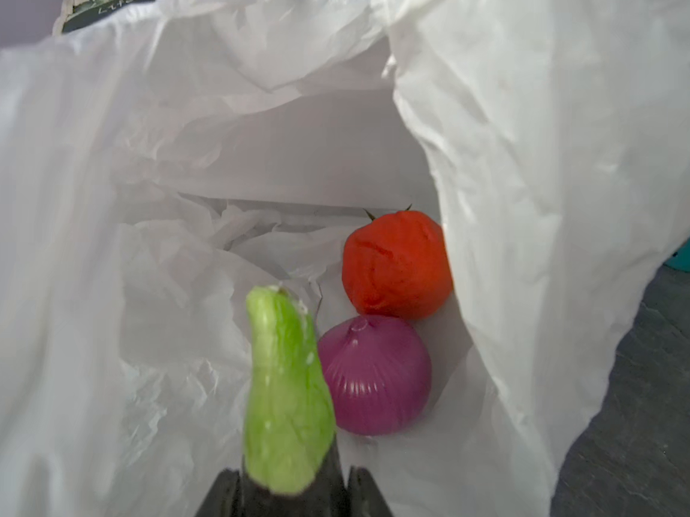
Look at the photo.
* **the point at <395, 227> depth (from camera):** 27.2 cm
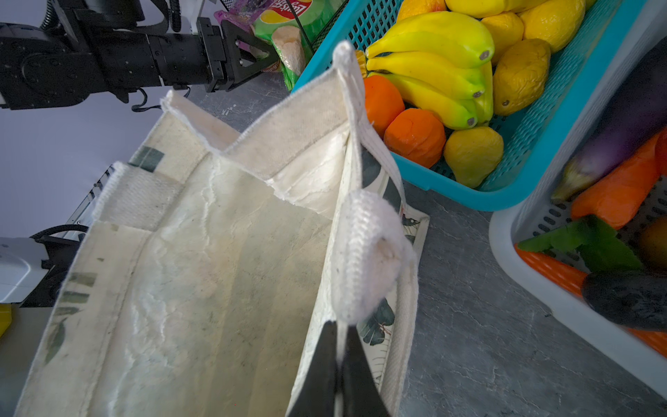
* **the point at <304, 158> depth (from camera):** 13.4 cm
